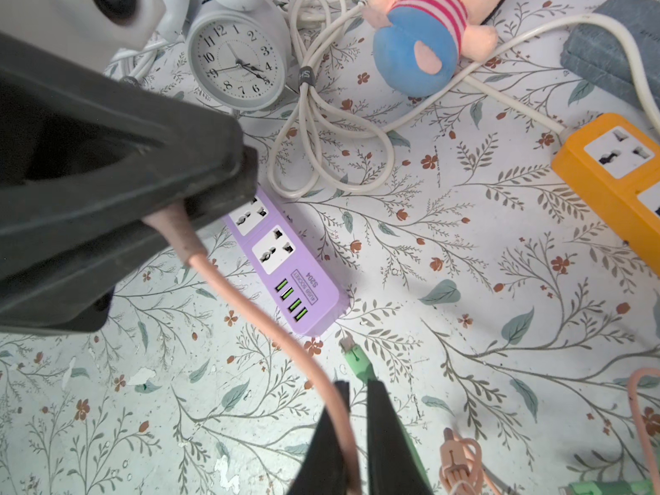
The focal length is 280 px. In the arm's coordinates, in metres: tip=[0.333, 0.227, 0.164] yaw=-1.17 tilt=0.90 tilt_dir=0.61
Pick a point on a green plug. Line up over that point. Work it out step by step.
Green plug: pixel (358, 361)
Where the gripper would land: (406, 382)
Offset right in the image ≈ -0.040 m
Offset up in the image ≈ 0.015 m
Image right, in the arm's axes = (cos(yaw), sin(yaw)) = (cos(-1.17), sin(-1.17)) = (0.390, -0.921)
Image up, in the arm's axes = (-sin(yaw), cos(yaw)) = (0.921, 0.390)
Move = offset right * image right + offset up * image up = -0.040 * (0.390, -0.921) + 0.015 * (0.921, 0.390) = (-0.002, 0.043) m
Goal = tip + move = (0.333, 0.227) + (-0.002, 0.043) = (0.331, 0.270) m
Length of the move = sqrt((-0.002)^2 + 0.043^2) = 0.043 m
Lined up before moving (within 0.02 m)? 0.043 >= 0.02, so no
